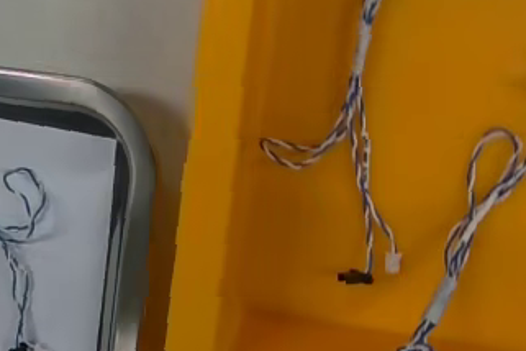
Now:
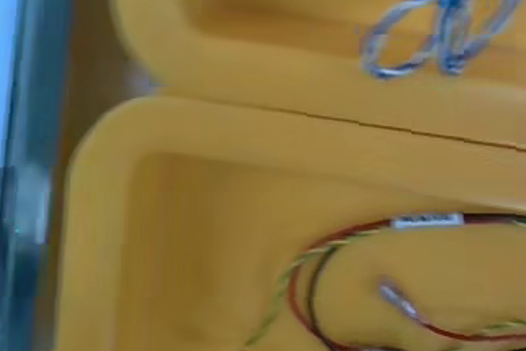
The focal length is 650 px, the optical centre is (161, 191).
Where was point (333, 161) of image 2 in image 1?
out of view
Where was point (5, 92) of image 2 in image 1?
out of view
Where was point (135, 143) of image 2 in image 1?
out of view
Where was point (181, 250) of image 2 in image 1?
out of view
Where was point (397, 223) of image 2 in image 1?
out of view
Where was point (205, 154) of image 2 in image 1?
out of view
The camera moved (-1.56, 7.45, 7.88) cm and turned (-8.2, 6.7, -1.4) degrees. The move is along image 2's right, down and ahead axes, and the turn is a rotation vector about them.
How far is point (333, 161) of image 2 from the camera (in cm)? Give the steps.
Same point in image 1: out of view, so can't triangulate
Estimated depth ≈ 16.2 cm
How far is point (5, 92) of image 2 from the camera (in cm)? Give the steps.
Same point in image 1: out of view, so can't triangulate
Estimated depth ≈ 23.0 cm
